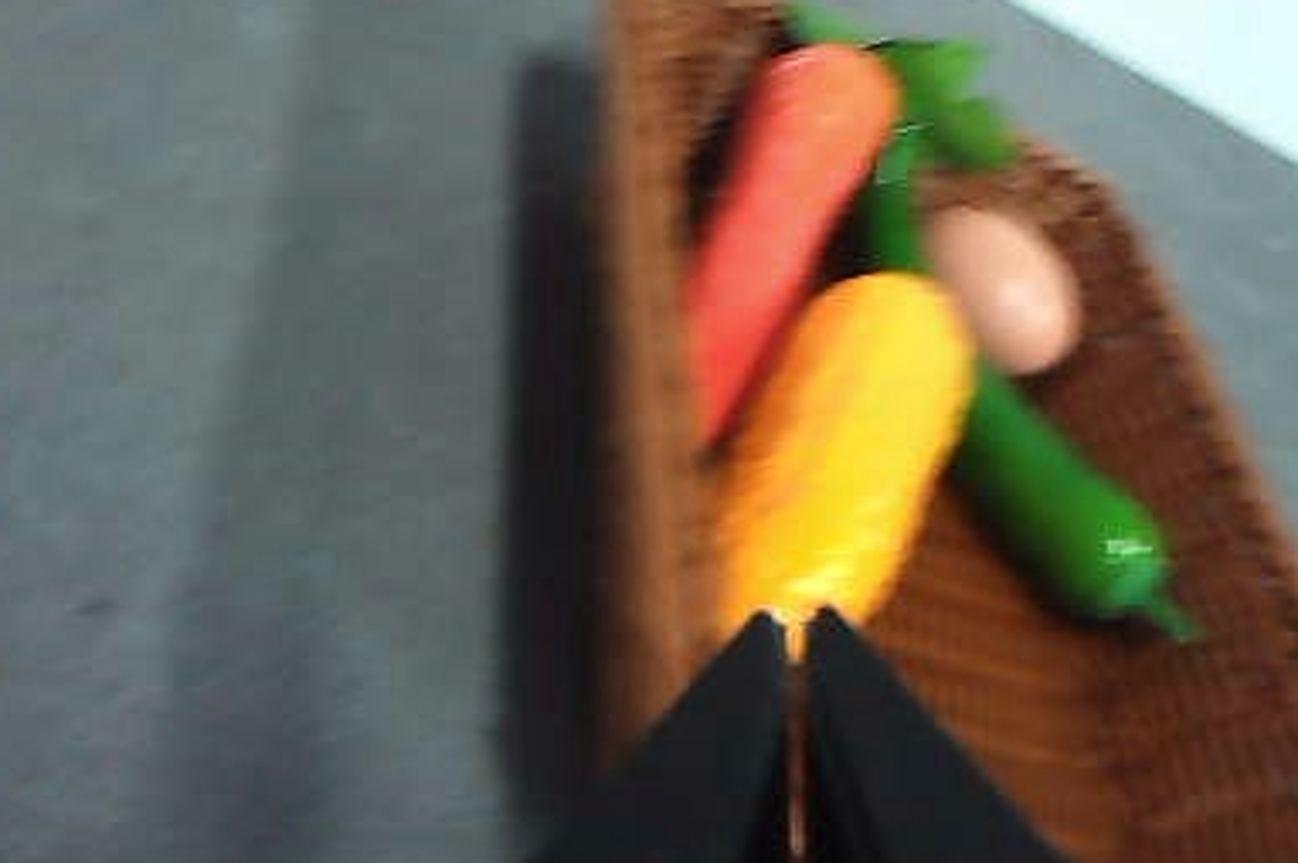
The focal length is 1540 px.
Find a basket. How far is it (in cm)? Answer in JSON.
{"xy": [1231, 793], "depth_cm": 36.0}
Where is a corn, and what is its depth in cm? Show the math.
Position in the image: (847, 450)
Edges: (742, 426), (928, 503)
Span in pixels = sqrt((928 - 742)^2 + (503 - 426)^2) = 201 px
Real span: about 4.4 cm
Depth = focal length * real span / span in pixels = 1540 * 4.4 / 201 = 33.7 cm
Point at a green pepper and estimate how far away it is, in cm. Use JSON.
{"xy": [1051, 494], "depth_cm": 39.6}
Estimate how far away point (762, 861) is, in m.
0.102
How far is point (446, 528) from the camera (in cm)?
32.4
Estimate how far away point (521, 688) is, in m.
0.304
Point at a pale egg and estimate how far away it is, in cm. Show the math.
Position in the image: (1007, 290)
Edges: (962, 209), (1060, 360)
Span in pixels = sqrt((1060 - 962)^2 + (360 - 209)^2) = 180 px
Real span: about 5.5 cm
Depth = focal length * real span / span in pixels = 1540 * 5.5 / 180 = 47.1 cm
